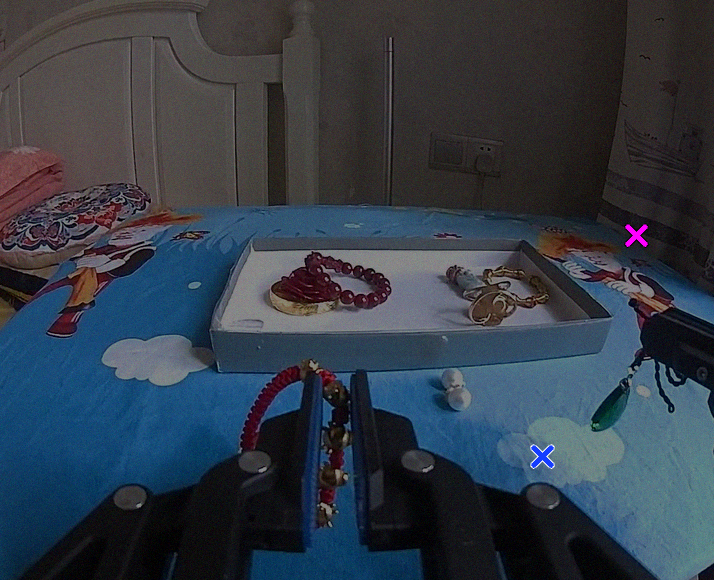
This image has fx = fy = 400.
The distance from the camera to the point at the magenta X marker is 58.7 cm.
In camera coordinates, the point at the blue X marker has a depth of 19.4 cm.
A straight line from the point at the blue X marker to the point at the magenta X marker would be 58.6 cm long.
